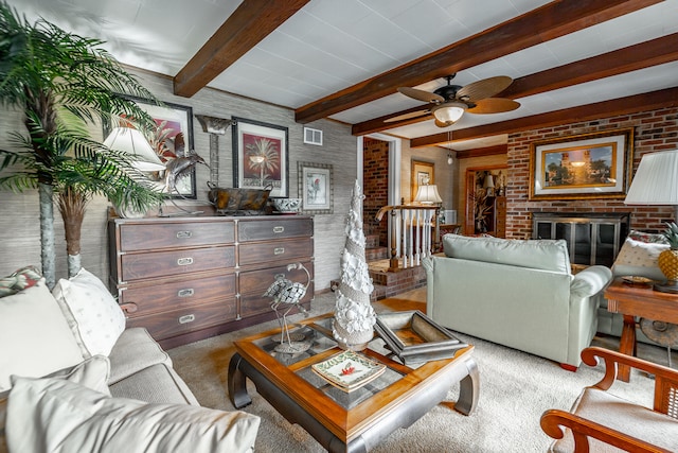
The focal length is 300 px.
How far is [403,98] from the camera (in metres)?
3.61

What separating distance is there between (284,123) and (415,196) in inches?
119

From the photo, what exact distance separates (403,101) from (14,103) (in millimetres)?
3399

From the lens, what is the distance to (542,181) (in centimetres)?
488

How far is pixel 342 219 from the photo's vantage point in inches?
177

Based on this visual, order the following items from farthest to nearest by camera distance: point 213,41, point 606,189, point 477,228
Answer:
point 477,228 > point 606,189 > point 213,41

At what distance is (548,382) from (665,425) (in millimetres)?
1043

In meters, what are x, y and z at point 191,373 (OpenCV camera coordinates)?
(-1.04, 1.03, 2.13)

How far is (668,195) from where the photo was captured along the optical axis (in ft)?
5.62

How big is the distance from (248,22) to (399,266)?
133 inches

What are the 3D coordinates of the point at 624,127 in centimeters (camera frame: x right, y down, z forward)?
(390, -135, 415)

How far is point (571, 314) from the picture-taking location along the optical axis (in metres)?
2.10

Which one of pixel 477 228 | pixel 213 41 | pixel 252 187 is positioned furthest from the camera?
pixel 477 228

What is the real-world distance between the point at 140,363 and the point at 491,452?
169 centimetres

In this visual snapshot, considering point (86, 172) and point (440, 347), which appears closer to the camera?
point (440, 347)

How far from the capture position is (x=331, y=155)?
4.32 meters

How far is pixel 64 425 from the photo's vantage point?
0.52 meters

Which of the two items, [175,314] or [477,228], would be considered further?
[477,228]

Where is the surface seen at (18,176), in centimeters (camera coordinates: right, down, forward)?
(-196, -31, 186)

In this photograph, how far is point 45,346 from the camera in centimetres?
107

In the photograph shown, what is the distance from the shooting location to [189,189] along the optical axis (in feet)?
9.98

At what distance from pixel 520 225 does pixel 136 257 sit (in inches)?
215

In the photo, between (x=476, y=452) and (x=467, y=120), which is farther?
(x=467, y=120)
